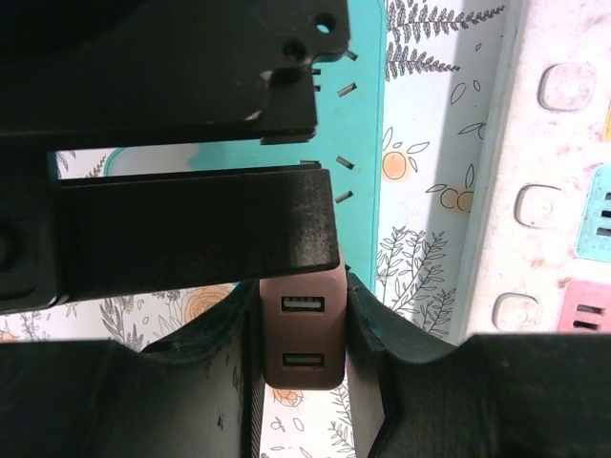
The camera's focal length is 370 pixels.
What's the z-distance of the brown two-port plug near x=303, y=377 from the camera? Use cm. The depth is 11.6 centimetres.
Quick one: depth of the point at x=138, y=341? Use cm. 22.9 centimetres or so.
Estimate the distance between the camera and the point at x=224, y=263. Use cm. It's about 7.4 centimetres away.
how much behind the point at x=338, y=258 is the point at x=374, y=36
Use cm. About 5.9 centimetres.
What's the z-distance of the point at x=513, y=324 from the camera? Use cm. The depth is 14.2 centimetres.
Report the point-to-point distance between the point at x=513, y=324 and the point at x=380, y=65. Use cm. Roughly 11.1 centimetres.
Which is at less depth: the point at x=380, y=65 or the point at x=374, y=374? The point at x=374, y=374 sits closer.
